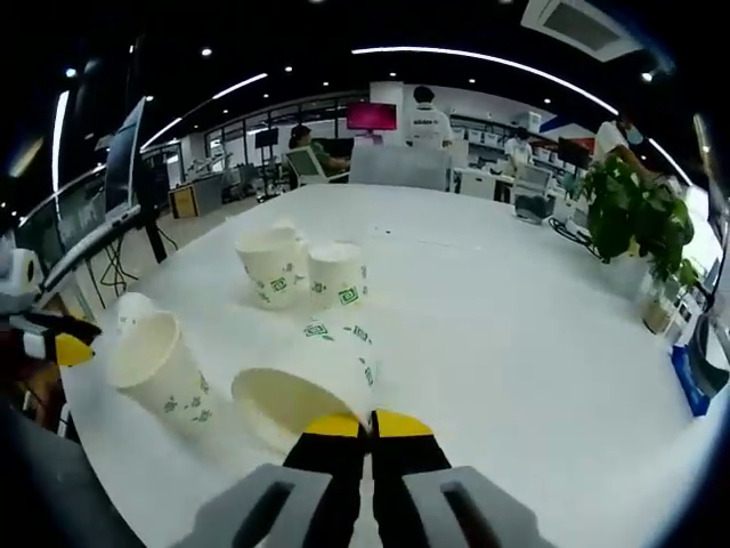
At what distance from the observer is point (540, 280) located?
0.344m

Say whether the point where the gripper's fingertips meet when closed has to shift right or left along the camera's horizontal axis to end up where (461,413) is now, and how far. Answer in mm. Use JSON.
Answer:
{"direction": "right", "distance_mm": 67}

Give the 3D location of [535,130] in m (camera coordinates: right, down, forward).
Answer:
(3.594, -3.470, 3.236)

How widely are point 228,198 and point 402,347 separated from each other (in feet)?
16.935

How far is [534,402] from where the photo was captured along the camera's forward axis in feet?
0.545

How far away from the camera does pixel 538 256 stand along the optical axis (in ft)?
1.417

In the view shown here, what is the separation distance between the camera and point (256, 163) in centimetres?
449.9

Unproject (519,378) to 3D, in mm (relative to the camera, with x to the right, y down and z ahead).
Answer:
(151, 85, 191)

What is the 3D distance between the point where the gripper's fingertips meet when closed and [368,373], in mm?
19

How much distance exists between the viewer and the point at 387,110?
221.7cm

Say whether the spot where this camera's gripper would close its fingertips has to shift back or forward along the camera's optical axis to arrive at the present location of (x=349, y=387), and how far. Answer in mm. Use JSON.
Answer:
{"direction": "back", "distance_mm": 28}

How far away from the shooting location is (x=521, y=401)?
17.0 cm

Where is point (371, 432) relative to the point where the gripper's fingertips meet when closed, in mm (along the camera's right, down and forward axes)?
(-9, 5, -36)

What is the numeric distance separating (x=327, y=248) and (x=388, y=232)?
29.1cm

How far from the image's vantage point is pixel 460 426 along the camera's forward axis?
0.160 m

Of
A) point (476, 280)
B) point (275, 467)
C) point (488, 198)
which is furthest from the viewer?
point (488, 198)

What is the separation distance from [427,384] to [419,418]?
0.117 ft

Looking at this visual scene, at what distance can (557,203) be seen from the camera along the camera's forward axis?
2071 millimetres

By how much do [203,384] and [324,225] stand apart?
18.00 inches

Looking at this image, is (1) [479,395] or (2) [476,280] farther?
(2) [476,280]

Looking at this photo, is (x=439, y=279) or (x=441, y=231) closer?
(x=439, y=279)

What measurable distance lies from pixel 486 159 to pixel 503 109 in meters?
1.328

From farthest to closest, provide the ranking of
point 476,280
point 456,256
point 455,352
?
point 456,256 > point 476,280 > point 455,352

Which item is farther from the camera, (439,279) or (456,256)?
(456,256)

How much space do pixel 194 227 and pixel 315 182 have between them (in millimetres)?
2515

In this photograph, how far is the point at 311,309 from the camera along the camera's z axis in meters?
0.284

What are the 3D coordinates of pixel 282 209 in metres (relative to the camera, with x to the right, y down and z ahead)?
(-0.270, -0.267, 0.697)
